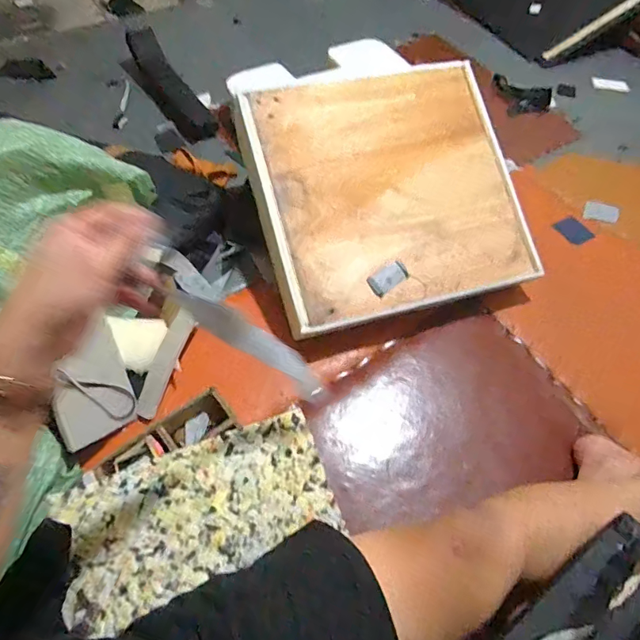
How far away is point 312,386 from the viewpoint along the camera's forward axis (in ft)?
2.79

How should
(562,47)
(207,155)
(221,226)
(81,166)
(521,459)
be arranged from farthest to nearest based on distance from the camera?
1. (562,47)
2. (207,155)
3. (221,226)
4. (521,459)
5. (81,166)

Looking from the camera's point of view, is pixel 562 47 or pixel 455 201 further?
pixel 562 47

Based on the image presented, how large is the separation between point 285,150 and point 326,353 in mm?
414

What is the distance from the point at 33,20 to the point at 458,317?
2035mm

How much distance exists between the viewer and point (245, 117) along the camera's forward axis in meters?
0.89

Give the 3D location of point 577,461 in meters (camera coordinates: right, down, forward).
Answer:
(0.440, 0.242, 0.771)

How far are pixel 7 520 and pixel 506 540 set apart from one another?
514 mm

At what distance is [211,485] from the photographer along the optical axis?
627mm

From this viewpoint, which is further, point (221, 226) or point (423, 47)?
point (423, 47)

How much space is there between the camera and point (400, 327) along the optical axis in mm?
947

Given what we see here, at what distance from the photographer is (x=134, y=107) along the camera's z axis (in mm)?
1312

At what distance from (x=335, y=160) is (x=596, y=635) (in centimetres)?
83.1

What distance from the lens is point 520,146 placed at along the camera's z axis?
137.6 centimetres

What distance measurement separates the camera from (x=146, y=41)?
4.456ft

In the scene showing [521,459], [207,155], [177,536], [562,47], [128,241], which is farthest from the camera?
[562,47]

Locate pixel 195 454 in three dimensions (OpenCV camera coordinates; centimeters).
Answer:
(-18.2, 19.5, 64.7)

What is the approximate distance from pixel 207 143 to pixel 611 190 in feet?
3.56

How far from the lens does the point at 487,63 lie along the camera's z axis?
150.4 cm

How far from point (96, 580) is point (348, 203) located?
735 millimetres

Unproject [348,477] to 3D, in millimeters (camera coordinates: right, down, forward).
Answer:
(48, 270, 769)

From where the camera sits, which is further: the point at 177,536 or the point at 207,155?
the point at 207,155

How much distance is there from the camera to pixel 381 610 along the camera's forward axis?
1.490 feet
